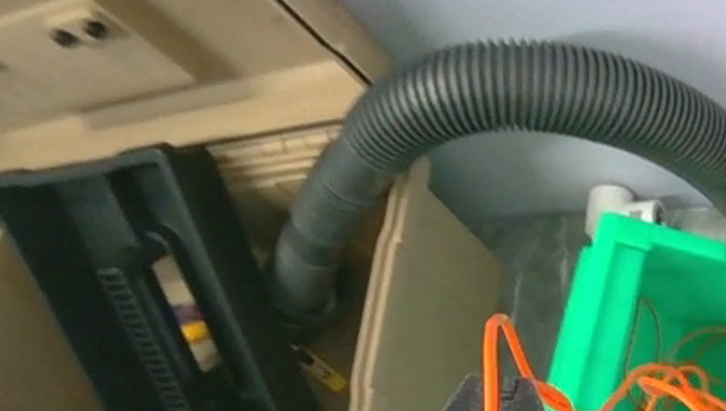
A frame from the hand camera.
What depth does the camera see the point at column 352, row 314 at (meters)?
0.668 m
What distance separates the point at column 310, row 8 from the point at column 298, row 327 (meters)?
0.275 m
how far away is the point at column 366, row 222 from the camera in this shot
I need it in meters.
0.531 m
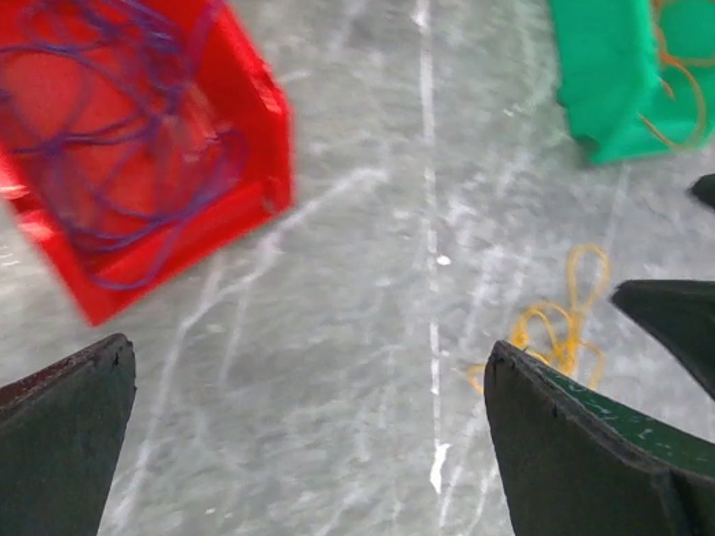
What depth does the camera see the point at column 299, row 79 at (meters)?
0.356 m
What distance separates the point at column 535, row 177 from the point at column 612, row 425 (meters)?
0.371 m
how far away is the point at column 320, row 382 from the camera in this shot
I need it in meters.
0.351 m
